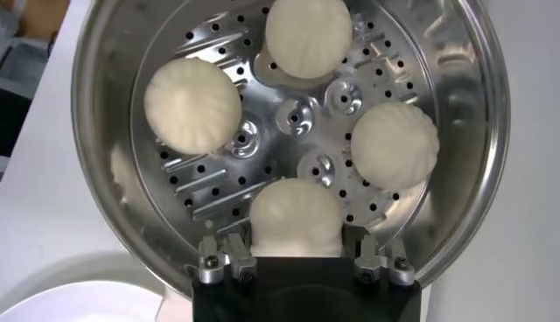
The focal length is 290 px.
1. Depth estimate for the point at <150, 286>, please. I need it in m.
The point at <150, 286> has a depth from the camera of 0.360 meters.
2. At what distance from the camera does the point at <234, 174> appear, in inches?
The camera is separated from the point at <234, 174> by 10.0 inches.
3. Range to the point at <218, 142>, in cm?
The camera is separated from the point at <218, 142> by 23.0 centimeters.
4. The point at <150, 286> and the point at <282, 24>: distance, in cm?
Measured point to point, the point at <150, 286> and the point at <282, 24> are 34.2 centimeters apart.
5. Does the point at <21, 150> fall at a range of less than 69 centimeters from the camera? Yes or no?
Yes
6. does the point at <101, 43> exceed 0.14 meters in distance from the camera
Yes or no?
Yes
